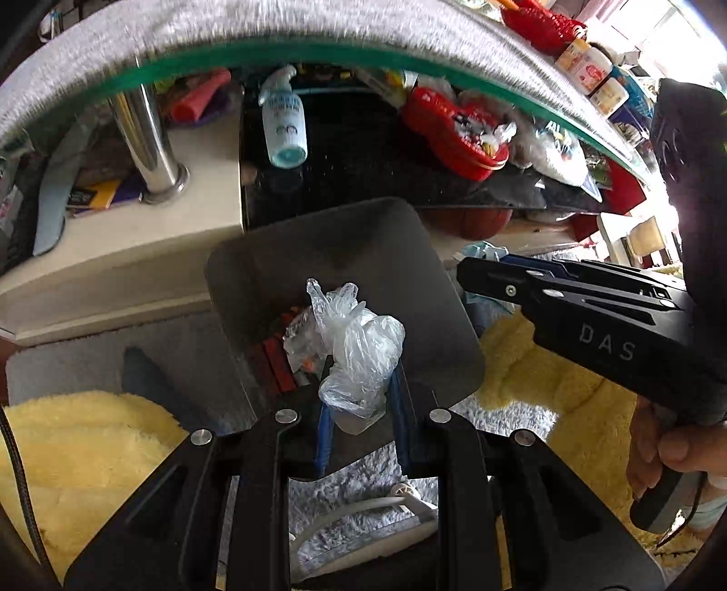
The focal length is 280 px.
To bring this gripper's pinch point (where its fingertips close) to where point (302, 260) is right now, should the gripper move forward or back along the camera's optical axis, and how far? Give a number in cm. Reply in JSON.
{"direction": "forward", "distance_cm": 8.4}

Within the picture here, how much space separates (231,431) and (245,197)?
1.052 ft

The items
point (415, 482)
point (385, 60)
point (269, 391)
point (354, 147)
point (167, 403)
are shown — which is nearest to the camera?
point (385, 60)

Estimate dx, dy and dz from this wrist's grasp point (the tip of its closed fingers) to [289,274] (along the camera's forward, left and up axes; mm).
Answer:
(79, 57, 48)

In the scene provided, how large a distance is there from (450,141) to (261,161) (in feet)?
0.719

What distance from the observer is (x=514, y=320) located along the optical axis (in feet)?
1.075

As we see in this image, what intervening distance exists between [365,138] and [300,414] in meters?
0.313

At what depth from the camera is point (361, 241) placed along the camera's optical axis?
0.766ft

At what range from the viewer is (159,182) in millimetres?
184

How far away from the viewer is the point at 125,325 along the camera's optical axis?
0.326 metres

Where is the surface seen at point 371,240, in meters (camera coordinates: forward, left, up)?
(0.236, -0.006, 0.044)

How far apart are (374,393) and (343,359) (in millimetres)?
18

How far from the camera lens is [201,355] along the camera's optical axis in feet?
1.187

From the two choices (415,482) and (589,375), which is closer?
(589,375)

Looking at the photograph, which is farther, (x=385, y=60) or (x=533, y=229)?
(x=533, y=229)

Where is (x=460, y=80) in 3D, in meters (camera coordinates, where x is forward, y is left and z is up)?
(0.112, -0.051, 0.114)

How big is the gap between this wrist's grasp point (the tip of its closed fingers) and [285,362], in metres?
0.080

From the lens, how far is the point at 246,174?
0.239 meters

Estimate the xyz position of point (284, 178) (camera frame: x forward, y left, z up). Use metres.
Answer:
(0.251, 0.079, 0.112)

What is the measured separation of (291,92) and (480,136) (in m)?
0.238

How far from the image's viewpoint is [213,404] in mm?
345

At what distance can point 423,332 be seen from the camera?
226 mm

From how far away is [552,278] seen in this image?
0.093 meters

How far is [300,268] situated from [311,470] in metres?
0.168

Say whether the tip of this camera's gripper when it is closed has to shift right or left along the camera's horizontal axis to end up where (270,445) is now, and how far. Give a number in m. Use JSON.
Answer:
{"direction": "left", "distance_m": 0.025}

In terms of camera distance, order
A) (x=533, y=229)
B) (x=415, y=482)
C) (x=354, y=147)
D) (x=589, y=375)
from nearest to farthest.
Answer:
(x=589, y=375)
(x=354, y=147)
(x=415, y=482)
(x=533, y=229)

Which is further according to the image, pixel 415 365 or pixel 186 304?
pixel 186 304
